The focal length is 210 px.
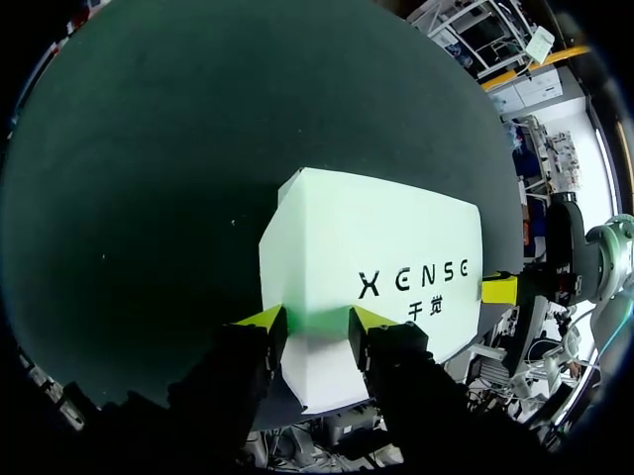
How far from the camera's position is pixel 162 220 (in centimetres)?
10.5

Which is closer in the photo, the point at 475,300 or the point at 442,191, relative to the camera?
the point at 475,300

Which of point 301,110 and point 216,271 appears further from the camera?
point 301,110

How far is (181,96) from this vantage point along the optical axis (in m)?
0.11

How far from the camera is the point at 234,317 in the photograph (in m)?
0.12

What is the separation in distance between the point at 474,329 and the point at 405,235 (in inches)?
6.09

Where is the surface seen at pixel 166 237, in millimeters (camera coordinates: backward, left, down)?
(-105, 94, 3)

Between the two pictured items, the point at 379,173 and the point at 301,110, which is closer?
the point at 301,110

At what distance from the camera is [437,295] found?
0.431ft

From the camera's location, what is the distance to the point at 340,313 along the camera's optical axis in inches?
4.06

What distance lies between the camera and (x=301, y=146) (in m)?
0.14

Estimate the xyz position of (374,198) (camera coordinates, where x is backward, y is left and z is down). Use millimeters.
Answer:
(-115, -32, -19)

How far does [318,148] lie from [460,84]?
0.44 meters

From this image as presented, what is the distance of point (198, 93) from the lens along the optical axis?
0.11 m

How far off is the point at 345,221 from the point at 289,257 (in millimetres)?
34

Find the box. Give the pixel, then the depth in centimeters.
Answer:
(376, 228), 11.3 centimeters

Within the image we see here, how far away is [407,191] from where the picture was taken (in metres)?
0.13

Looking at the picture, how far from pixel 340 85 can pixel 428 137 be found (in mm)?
121
